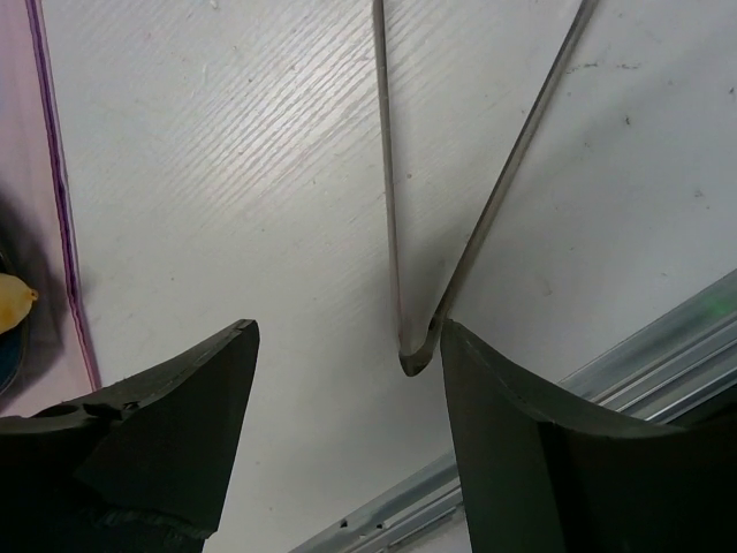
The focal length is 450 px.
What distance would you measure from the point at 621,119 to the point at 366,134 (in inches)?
5.23

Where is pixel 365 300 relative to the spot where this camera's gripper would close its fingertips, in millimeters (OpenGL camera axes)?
(4, 7, -119)

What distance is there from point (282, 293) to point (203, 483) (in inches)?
6.76

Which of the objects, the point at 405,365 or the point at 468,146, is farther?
the point at 405,365

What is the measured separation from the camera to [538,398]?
0.09m

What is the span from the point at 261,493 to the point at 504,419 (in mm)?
274

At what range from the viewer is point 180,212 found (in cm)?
25.9

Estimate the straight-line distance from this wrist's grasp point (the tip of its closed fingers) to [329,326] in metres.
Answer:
0.13

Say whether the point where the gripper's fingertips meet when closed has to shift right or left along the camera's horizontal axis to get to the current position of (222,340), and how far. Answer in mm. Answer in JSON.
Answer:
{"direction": "left", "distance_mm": 34}

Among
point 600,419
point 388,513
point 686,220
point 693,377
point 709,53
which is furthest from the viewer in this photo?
point 388,513

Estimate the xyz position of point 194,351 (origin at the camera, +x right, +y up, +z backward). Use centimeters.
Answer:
(-4.4, -1.7, -11.3)

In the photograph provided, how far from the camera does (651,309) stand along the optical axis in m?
0.26

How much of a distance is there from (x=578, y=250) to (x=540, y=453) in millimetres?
210

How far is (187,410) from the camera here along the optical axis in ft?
0.31

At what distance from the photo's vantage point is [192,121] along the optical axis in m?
0.24

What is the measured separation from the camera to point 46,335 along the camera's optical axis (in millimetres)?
283

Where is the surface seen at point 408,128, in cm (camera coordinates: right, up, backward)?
(2.1, 8.2, -24.0)

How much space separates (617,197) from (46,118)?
0.32 m

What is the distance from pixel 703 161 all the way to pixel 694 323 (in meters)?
0.09

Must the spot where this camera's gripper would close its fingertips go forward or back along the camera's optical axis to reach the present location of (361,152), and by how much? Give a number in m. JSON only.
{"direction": "forward", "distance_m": 0.095}

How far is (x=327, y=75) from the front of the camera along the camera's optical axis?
0.23 m

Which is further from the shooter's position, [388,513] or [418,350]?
[388,513]

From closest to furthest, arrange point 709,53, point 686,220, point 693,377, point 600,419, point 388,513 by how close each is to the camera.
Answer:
point 600,419, point 709,53, point 686,220, point 693,377, point 388,513

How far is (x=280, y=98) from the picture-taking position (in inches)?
9.42

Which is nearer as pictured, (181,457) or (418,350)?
(181,457)

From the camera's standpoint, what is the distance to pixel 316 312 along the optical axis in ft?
0.89

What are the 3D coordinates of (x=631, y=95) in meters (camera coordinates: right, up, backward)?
(0.135, 0.096, -0.228)
